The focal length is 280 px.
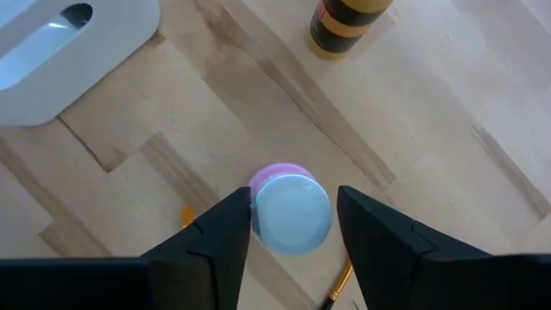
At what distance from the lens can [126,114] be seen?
184 mm

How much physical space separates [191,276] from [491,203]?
0.23 meters

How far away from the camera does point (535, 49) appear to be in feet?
0.68

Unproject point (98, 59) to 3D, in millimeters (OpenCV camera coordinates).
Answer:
(-103, -54, 163)

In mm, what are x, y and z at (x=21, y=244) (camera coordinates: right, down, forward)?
(-160, 58, 176)

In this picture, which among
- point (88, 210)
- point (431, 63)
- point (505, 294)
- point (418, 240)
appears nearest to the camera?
point (505, 294)

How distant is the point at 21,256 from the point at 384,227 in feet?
0.72

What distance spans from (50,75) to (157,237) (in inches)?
4.35

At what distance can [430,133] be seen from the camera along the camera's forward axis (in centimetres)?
19.8

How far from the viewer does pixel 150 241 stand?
0.598 ft

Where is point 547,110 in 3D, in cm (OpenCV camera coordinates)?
(20.2, -3.0, 20.5)

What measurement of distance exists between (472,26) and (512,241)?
6.24 inches

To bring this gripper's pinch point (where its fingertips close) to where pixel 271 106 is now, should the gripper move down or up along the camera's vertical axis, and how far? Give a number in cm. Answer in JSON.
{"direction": "up", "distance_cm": 5.0}

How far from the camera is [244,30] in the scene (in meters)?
0.19

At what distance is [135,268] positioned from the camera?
3.4 centimetres

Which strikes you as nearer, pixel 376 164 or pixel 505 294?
pixel 505 294

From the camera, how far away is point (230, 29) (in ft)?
0.63

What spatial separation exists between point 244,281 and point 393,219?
0.451 feet

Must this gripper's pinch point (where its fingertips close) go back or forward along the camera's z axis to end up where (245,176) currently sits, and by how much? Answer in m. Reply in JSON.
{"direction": "forward", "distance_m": 0.079}

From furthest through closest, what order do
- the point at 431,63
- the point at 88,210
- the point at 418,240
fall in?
the point at 431,63
the point at 88,210
the point at 418,240

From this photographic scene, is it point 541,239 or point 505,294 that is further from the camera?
point 541,239

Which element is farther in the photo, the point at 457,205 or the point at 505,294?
the point at 457,205

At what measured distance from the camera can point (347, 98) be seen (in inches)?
7.69

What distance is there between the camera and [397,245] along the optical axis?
69mm

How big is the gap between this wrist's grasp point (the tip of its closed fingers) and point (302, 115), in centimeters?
9.5

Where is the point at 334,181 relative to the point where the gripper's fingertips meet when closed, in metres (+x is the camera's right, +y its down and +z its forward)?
(0.031, 0.001, 0.083)
